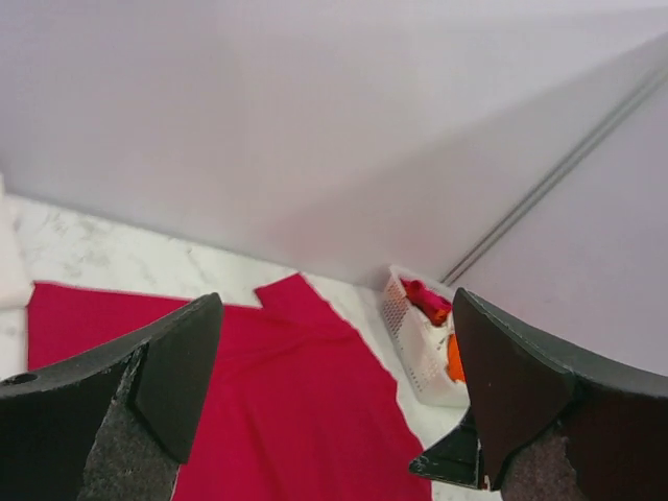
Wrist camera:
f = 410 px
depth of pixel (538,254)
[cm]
It's 95.9cm away.

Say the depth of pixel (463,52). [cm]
Maybe 68.2cm.

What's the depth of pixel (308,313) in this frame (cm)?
81.7cm from the camera.

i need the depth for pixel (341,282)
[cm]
Around 99.3cm.

